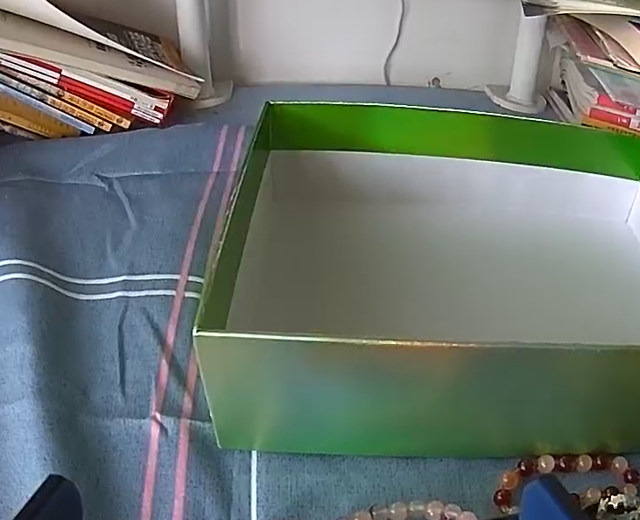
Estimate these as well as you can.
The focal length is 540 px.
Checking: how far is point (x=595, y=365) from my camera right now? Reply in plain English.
The camera is separated from point (x=595, y=365) by 174 millimeters.
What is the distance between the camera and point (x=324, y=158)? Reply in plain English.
Measured from the camera, point (x=324, y=158) is 353 millimeters away.
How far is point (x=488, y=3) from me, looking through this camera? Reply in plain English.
The image puts point (x=488, y=3) at a depth of 547 millimeters.
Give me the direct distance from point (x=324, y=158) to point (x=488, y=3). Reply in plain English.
Straight-line distance, point (x=324, y=158) to point (x=488, y=3): 354 millimeters.
